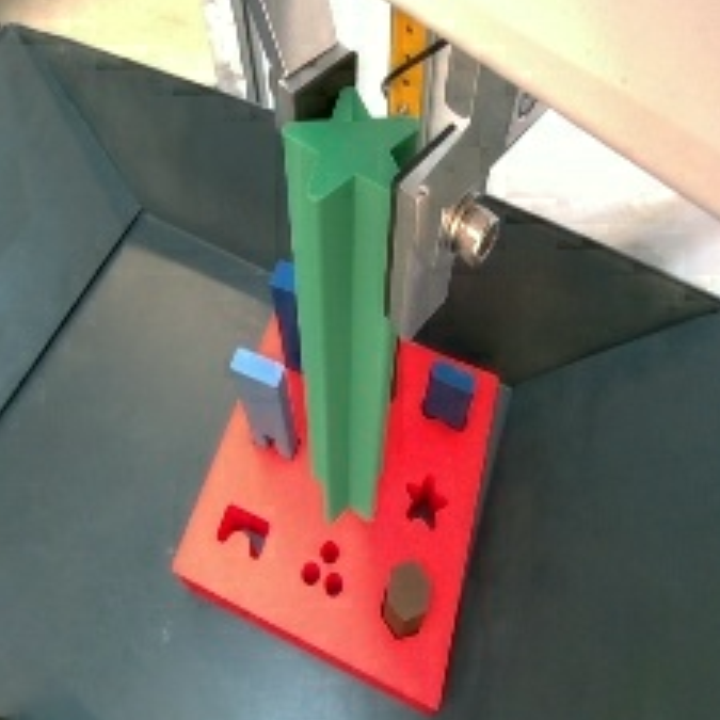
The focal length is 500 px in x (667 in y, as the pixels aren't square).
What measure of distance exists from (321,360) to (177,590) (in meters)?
0.369

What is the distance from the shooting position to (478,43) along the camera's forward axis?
0.230 ft

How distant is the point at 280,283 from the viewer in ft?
1.321

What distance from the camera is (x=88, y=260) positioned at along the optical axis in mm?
591

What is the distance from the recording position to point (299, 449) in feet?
1.488

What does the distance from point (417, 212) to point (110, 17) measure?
248.7 cm

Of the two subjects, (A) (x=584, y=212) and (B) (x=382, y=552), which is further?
(A) (x=584, y=212)

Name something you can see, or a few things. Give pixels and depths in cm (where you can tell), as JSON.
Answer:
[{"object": "board", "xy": [344, 520]}, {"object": "blue post", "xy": [267, 398], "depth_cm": 38.3}]

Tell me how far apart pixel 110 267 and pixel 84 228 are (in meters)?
0.045

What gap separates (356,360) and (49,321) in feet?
1.749

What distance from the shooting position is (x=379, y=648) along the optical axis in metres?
0.387

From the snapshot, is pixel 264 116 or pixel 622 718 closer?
pixel 622 718

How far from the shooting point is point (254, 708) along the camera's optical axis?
41.4 centimetres

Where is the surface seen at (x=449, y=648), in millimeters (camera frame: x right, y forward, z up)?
(76, 426, -183)

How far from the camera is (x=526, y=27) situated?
0.209ft

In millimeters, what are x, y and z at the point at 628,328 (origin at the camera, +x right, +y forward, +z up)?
(236, 445, 21)

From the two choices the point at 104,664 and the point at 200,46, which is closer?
the point at 104,664

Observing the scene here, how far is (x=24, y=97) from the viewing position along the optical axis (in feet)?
1.841
